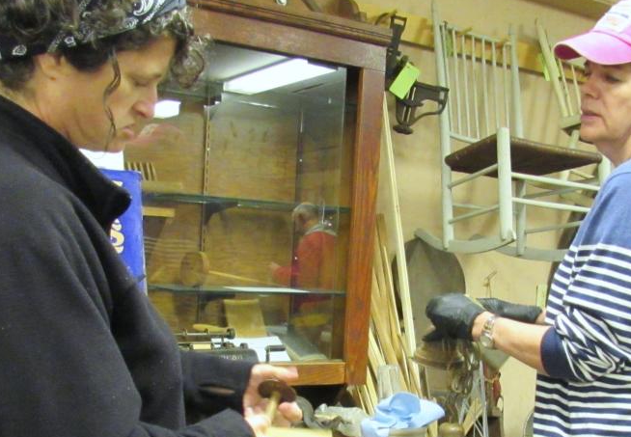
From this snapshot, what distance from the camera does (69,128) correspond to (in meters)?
0.85

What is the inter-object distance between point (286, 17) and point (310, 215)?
59 centimetres

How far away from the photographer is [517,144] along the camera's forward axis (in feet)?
7.89

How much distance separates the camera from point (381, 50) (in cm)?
223

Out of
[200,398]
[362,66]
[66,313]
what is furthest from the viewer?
[362,66]

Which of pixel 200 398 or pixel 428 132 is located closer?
pixel 200 398

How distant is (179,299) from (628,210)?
1.25 meters

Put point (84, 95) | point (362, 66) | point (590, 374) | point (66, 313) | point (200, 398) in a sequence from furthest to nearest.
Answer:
point (362, 66), point (590, 374), point (200, 398), point (84, 95), point (66, 313)

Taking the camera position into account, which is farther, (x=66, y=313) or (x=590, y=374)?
(x=590, y=374)

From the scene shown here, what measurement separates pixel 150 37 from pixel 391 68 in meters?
1.78

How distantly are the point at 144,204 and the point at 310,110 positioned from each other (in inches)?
22.7

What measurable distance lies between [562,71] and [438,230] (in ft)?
2.50

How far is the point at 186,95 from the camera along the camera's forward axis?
2.29 m

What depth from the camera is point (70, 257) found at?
2.41ft

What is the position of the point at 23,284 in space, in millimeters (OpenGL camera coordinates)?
(-257, -58, -701)

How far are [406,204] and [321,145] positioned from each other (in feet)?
2.14

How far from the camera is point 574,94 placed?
3.13 meters

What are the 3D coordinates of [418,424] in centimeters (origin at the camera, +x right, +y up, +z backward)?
(24, -48, -183)

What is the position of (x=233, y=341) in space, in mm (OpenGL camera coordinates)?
(-223, -338, -2161)

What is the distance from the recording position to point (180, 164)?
2289 millimetres

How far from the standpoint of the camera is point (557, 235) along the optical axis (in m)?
3.30

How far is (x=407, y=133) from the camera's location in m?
2.78

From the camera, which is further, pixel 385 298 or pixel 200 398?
pixel 385 298
